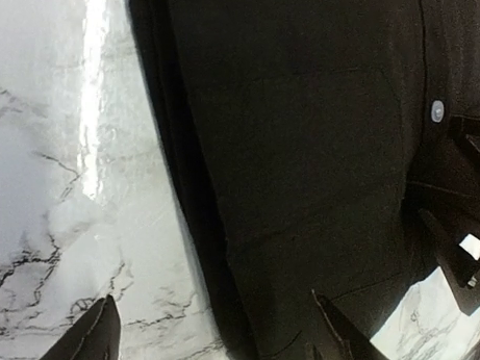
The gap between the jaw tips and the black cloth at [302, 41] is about 9.9 centimeters.
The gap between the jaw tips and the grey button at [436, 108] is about 17.5 centimeters.
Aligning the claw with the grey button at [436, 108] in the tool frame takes 13.5 centimeters to the right and 2.6 centimeters up.
